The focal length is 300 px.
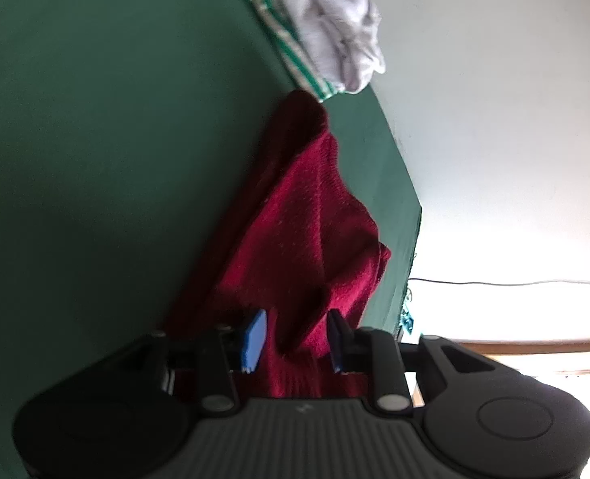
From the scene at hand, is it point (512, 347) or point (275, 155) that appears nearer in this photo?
point (275, 155)

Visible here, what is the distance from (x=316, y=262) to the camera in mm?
307

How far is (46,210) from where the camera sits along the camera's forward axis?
0.139m

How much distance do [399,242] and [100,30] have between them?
1.977 ft

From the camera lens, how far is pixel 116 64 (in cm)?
17.1

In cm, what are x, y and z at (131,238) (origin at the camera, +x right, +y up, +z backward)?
(-11.3, 0.2, -18.7)

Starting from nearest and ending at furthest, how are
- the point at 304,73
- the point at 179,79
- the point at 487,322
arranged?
the point at 179,79 < the point at 304,73 < the point at 487,322

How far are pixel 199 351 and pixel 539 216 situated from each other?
82.9 cm

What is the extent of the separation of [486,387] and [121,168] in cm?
22.6

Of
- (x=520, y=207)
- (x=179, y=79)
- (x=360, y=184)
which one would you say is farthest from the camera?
(x=520, y=207)

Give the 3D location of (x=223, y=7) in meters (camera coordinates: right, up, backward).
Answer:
(-0.079, 0.250, -0.248)

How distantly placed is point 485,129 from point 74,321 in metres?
0.702

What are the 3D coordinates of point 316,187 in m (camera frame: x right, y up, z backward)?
(0.023, 0.056, -0.321)

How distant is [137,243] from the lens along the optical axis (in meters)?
0.191

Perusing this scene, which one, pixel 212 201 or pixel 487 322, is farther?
pixel 487 322

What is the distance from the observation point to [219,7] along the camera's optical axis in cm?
24.5

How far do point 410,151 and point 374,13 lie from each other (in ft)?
1.160

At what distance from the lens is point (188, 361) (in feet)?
0.286

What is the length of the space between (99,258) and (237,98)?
0.635 feet

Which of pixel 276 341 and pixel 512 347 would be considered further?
pixel 512 347

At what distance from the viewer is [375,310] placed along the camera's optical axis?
49.1 cm

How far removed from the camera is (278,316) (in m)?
0.270

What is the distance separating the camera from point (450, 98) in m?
0.497
